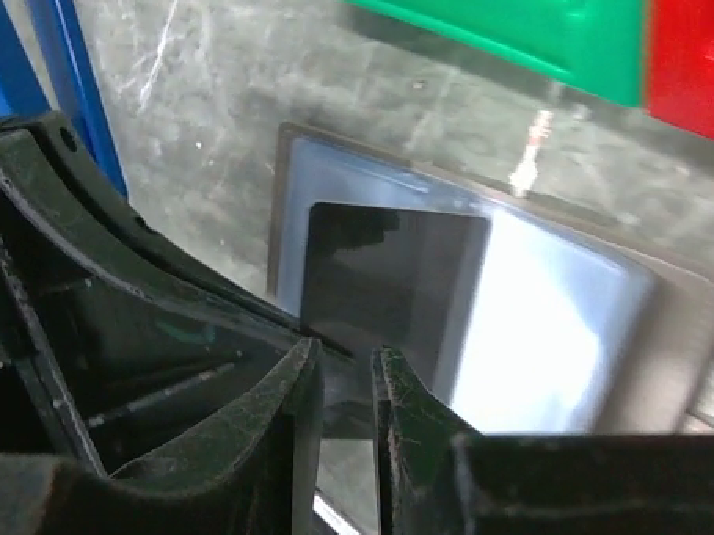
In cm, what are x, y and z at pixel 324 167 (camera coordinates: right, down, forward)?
(-1.2, -3.7, 23.1)

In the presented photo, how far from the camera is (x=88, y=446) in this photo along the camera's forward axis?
0.548ft

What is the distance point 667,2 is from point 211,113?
20.8 cm

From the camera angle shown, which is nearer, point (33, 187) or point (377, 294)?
point (33, 187)

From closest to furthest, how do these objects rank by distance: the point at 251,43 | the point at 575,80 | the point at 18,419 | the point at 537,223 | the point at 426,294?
the point at 575,80 → the point at 18,419 → the point at 537,223 → the point at 426,294 → the point at 251,43

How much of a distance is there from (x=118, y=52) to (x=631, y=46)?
266 mm

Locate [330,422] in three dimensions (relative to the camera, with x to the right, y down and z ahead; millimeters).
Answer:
(-9, 52, 207)

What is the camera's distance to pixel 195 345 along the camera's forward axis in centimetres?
17.7

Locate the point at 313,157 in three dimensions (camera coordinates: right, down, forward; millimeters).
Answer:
(-16, -41, 234)

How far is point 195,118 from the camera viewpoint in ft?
0.91

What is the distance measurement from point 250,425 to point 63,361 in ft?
0.30

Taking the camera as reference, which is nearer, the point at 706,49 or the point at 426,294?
the point at 706,49

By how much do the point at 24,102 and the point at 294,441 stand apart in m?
0.28

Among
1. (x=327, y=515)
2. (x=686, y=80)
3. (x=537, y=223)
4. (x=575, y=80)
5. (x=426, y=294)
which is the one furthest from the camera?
(x=327, y=515)

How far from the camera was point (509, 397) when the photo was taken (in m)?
0.20

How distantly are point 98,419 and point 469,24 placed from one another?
0.14m

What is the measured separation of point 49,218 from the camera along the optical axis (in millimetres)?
145

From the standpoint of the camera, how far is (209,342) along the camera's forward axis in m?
0.18

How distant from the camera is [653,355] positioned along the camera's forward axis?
16.5 centimetres

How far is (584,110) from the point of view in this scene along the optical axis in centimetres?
16.3

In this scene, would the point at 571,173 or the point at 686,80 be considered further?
the point at 571,173

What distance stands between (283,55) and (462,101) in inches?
3.15

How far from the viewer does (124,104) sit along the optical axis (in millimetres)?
313
